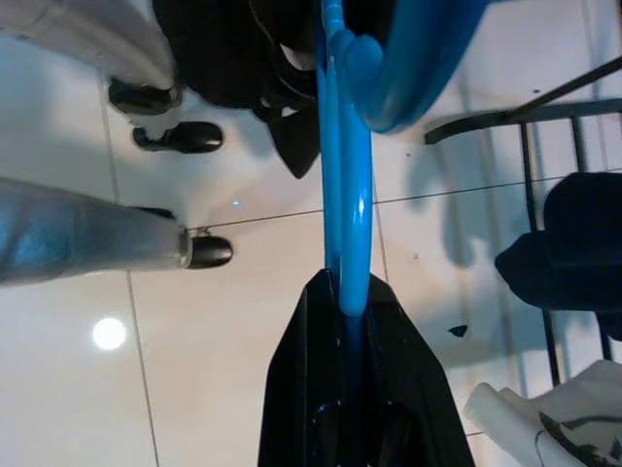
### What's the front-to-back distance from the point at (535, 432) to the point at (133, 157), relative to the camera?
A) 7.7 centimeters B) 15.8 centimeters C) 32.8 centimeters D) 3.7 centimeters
C

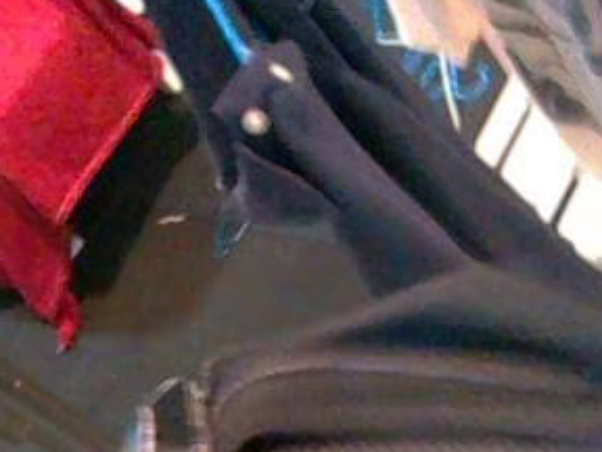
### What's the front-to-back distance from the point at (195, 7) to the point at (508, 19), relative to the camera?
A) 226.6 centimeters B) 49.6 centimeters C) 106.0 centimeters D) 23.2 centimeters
D

